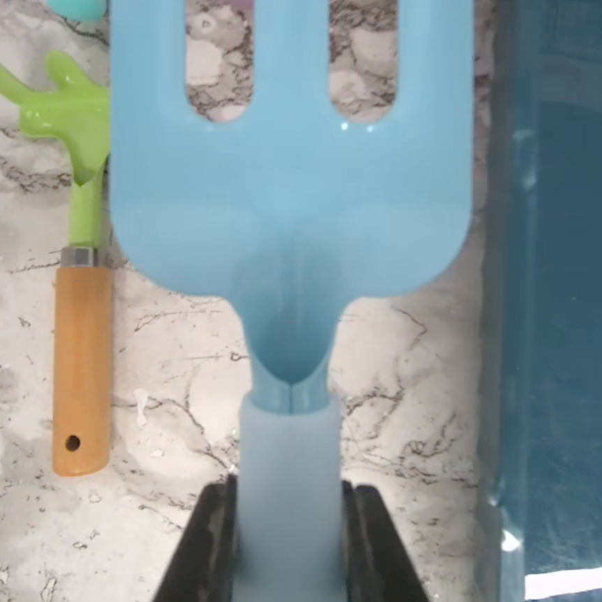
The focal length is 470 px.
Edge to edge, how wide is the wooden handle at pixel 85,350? I'd put it at 2 cm.
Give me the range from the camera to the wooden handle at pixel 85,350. The depth is 19 cm.
